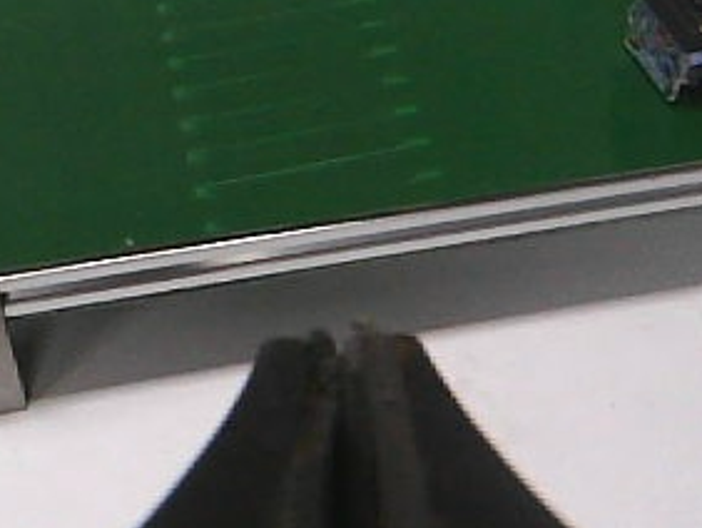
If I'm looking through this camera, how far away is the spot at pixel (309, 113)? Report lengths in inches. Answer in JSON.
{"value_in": 16.0}
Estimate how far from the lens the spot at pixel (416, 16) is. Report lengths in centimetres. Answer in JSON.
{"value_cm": 43.7}
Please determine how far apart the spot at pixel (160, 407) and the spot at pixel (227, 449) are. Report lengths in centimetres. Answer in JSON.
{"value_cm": 32.4}
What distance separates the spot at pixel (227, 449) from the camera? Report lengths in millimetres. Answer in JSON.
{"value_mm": 98}
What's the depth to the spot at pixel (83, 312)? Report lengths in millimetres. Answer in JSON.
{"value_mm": 434}
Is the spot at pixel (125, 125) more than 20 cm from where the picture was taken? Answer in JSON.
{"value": true}
